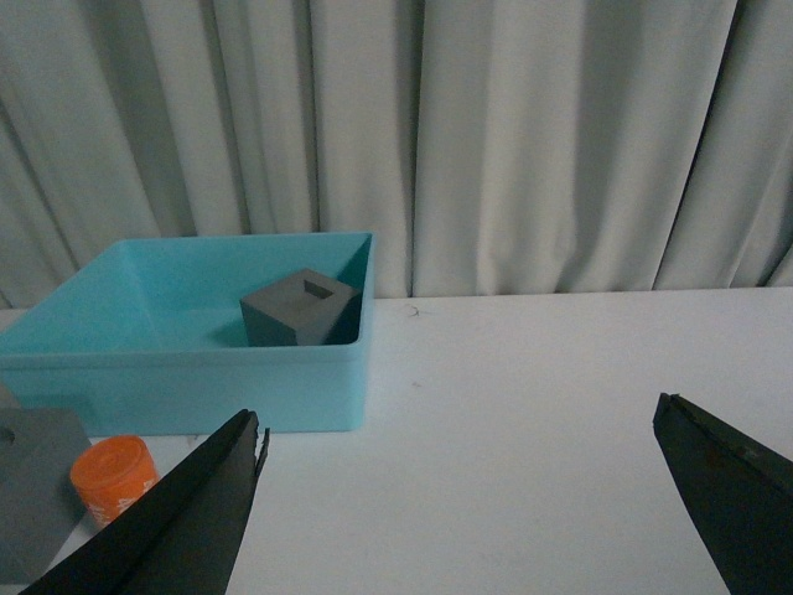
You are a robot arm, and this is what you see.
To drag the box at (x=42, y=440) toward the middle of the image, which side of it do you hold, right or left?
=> right
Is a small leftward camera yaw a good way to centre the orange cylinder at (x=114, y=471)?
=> yes
